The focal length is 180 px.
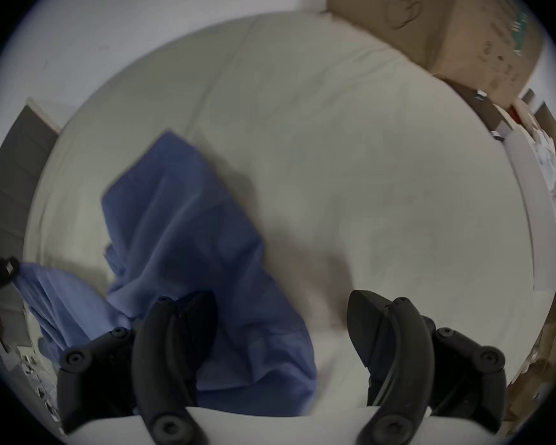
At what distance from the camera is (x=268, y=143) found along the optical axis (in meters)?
0.142

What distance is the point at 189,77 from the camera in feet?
0.663

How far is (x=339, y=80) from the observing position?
0.546 feet

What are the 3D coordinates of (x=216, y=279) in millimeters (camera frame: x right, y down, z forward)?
(-44, 41, 122)

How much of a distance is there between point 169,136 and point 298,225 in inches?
6.71

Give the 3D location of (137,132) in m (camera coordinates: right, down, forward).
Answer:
(-0.189, -0.119, 0.175)

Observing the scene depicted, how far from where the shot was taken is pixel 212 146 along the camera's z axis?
0.480 ft

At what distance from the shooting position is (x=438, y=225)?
111 mm

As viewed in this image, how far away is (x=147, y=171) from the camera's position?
0.154 metres

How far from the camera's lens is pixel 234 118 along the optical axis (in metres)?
0.155

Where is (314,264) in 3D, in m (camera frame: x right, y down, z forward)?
(0.023, 0.027, 0.112)

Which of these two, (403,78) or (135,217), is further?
(403,78)

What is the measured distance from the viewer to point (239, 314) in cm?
11.1

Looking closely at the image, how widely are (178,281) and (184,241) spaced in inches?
1.25

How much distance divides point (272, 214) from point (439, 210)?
0.141 metres

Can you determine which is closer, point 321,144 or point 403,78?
point 321,144

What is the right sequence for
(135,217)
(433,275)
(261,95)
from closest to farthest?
(433,275), (135,217), (261,95)

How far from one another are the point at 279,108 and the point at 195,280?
170mm

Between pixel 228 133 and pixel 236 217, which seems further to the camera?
pixel 228 133

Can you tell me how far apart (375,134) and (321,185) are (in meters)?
0.080

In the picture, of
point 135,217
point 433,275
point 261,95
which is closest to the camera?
point 433,275

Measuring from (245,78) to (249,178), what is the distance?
0.514ft

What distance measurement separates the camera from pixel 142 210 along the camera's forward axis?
143 millimetres
